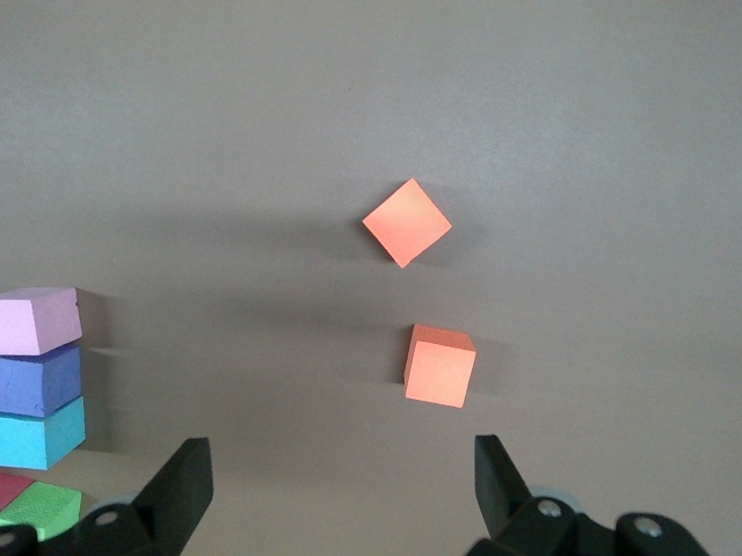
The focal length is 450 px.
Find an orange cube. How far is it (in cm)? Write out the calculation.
Pixel: (442, 353)
Endpoints: (432, 402), (446, 331)
Size in the image = sqrt((446 - 432)**2 + (402 - 331)**2) = 72 px
Physical size ~ 7.6 cm
Depth = focal length * physical size / size in the image = 450 * 7.6 / 72 = 47.5 cm
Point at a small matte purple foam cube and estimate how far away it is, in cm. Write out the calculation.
Pixel: (37, 382)
Endpoints: (40, 356), (40, 416)
Size in the image = 416 - 356 = 60 px
Physical size ~ 6.6 cm
Depth = focal length * physical size / size in the image = 450 * 6.6 / 60 = 49.5 cm
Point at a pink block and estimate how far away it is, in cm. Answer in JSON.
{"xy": [39, 317], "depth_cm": 45.8}
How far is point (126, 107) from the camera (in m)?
0.467
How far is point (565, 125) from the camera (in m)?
0.448
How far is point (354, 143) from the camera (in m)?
0.462
